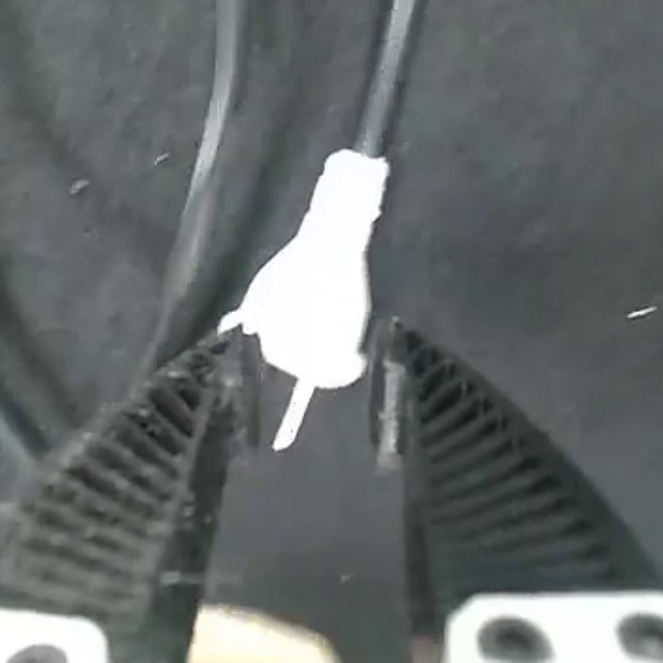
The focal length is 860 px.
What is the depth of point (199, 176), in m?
0.149
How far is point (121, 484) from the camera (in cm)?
9.6
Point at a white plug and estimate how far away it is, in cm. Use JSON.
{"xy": [306, 306], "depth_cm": 15.8}
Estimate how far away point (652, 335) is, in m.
0.163
